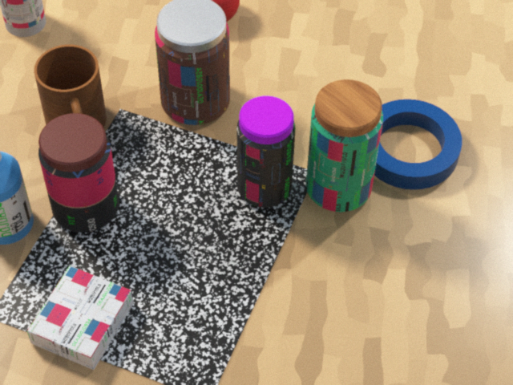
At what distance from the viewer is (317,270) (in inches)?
45.74

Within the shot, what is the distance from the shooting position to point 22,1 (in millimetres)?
1316

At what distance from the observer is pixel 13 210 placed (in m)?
1.14

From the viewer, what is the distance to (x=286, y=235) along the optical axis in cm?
118.7

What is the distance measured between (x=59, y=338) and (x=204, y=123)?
334mm

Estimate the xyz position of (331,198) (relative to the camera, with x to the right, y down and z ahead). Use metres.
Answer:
(0.082, 0.007, 1.182)

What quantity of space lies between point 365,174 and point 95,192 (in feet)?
0.94

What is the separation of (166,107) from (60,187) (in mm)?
206

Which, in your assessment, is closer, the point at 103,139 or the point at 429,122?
the point at 103,139

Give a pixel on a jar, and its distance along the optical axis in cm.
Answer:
(193,61), 118.6 cm

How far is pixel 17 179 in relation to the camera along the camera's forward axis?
111.8 cm

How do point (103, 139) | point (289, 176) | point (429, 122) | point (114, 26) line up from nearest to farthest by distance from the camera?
point (103, 139), point (289, 176), point (429, 122), point (114, 26)

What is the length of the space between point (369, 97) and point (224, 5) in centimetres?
30.4

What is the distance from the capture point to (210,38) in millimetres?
1175

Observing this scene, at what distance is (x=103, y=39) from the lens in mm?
1362

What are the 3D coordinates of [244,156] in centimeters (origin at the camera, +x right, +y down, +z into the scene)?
(-1.3, -3.8, 114.5)

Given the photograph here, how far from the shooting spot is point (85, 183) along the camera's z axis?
111.1cm

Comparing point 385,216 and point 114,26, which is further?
point 114,26
